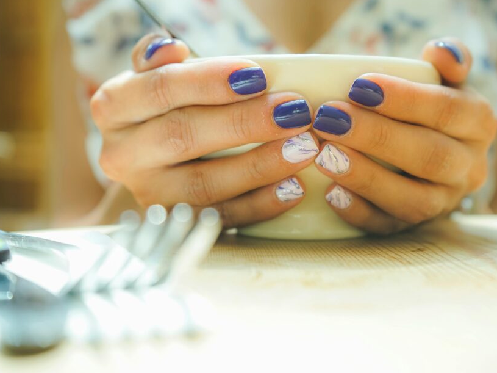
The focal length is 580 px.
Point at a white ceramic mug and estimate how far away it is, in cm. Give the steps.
Pixel: (318, 92)
Endpoints: (286, 239), (344, 55)
Size in pixels = √((344 − 286)² + (239 − 55)²) = 193 px
Physical size ≈ 7.1 cm
Depth = focal length × physical size ÷ size in pixels = 580 × 7.1 ÷ 193 = 21.3 cm
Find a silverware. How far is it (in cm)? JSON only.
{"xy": [150, 11], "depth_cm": 22.5}
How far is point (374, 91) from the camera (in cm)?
21.0
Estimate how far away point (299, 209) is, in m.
0.226
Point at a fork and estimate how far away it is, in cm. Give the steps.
Pixel: (152, 248)
Endpoints: (70, 290), (219, 217)
Size in pixels = √((219 − 70)² + (290 − 217)²) = 166 px
Physical size ≈ 5.3 cm
Depth = focal length × physical size ÷ size in pixels = 580 × 5.3 ÷ 166 = 18.5 cm
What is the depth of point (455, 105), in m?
0.235
